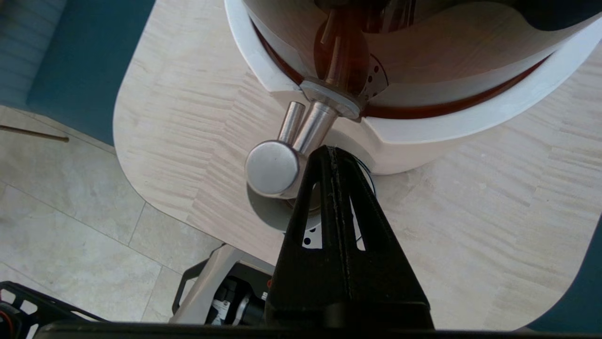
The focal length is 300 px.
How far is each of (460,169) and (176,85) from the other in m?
0.41

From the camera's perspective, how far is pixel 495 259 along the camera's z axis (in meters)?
0.34

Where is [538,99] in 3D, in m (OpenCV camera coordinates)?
(0.112, -0.033, 0.141)

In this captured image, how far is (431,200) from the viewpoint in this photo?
365mm

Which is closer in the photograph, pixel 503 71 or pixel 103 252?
pixel 503 71

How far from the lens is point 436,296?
35.7cm

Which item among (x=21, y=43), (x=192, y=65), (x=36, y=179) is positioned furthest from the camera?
(x=36, y=179)

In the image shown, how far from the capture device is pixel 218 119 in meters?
0.43

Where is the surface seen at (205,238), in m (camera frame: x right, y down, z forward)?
(-0.383, 0.273, 1.202)

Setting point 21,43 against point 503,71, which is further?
point 21,43

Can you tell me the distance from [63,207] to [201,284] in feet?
3.03

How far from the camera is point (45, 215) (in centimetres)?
141.2

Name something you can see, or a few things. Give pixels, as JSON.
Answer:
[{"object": "tray", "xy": [314, 235]}]

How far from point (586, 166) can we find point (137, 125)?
580 millimetres

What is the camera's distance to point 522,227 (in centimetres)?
33.6

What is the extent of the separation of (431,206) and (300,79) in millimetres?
275

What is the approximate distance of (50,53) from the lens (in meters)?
0.88

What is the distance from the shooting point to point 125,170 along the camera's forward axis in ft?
1.50
